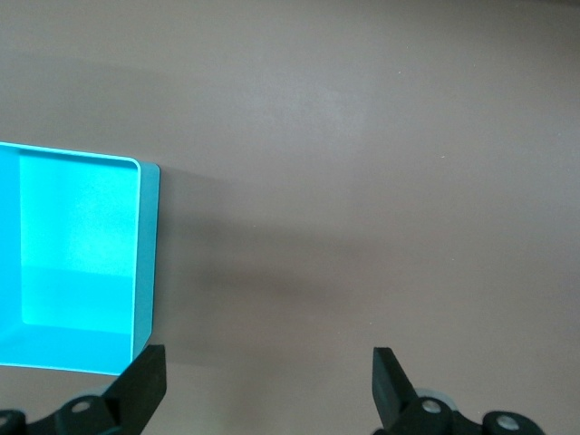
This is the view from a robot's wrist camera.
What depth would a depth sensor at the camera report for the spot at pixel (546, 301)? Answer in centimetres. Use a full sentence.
The distance from the camera to the spot at pixel (546, 301) is 62.3 centimeters.
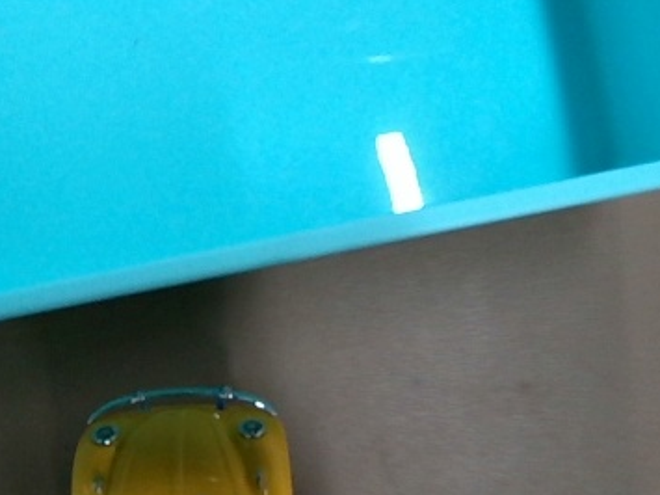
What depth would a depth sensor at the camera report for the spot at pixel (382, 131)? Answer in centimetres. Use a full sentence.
The distance from the camera to the spot at pixel (382, 131) is 21.0 centimeters.
